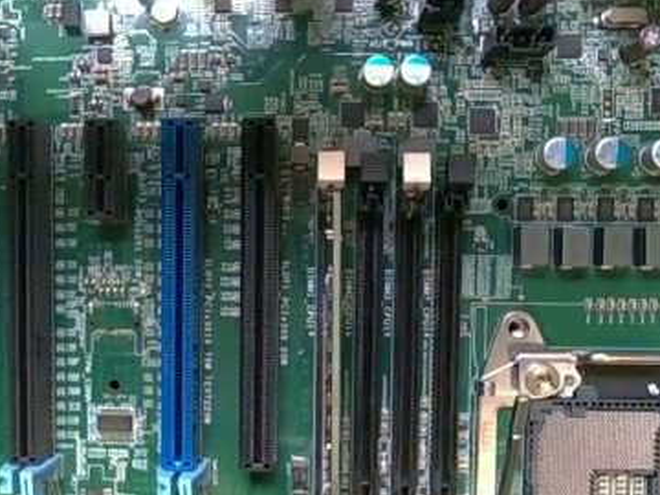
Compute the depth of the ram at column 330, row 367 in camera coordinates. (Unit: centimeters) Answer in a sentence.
The range from the camera to the ram at column 330, row 367 is 18.7 centimeters.
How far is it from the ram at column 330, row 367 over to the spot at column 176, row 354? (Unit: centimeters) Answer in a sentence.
The distance separating the ram at column 330, row 367 and the spot at column 176, row 354 is roughly 4.0 centimeters.
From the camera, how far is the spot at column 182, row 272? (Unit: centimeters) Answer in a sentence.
From where the picture was taken, the spot at column 182, row 272 is about 18.4 centimeters away.
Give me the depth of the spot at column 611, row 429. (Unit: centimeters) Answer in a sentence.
Seen from the camera, the spot at column 611, row 429 lies at a depth of 19.0 centimeters.
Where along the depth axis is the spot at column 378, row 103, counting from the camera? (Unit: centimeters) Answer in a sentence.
The estimated depth of the spot at column 378, row 103 from the camera is 19.4 centimeters.
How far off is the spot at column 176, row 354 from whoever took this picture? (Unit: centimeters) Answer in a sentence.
The spot at column 176, row 354 lies at roughly 18.4 centimeters from the camera.
